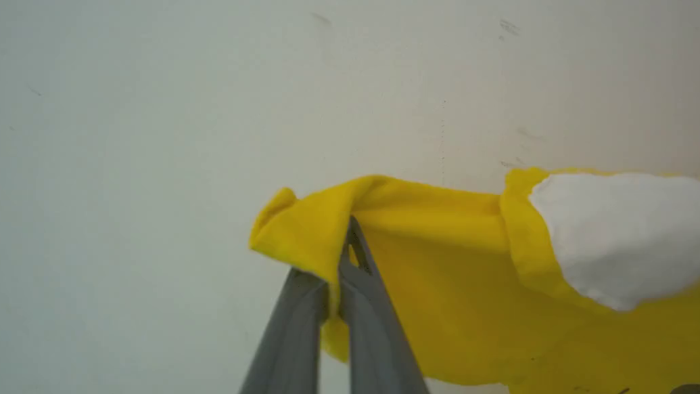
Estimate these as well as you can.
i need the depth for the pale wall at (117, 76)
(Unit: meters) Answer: 0.276 meters
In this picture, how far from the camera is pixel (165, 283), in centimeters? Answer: 28.5 centimeters
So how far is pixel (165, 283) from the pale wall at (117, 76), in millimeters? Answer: 185 millimeters
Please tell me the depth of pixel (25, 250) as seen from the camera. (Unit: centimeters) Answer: 27.5 centimeters
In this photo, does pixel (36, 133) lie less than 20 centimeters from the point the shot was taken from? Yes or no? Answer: no
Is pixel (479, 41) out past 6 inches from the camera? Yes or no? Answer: yes
